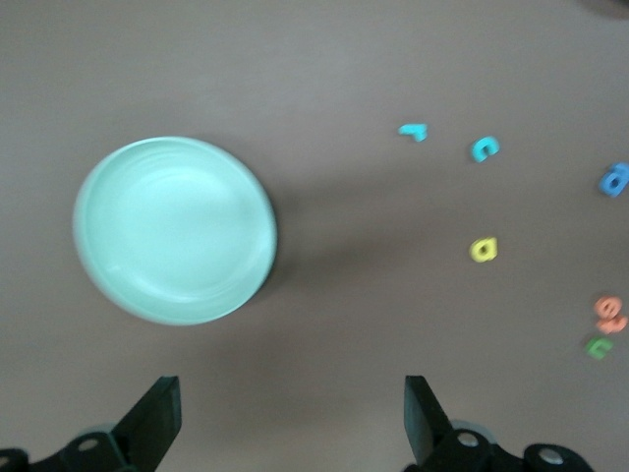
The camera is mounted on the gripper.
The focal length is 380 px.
**Could you estimate how far the spot at pixel [144, 286] is from the camera? A rough figure will do.**
Somewhere near 42 cm.

**Give me the depth of the spot at pixel [300, 171]. A rough figure will do.**
Estimated at 40 cm.

**quick q: the spot at pixel [462, 404] farther from cam than the spot at pixel [399, 111]? True or false?**
True.

**Let me know the depth of the spot at pixel [320, 166]. A rough figure will do.**
It's 40 cm away.

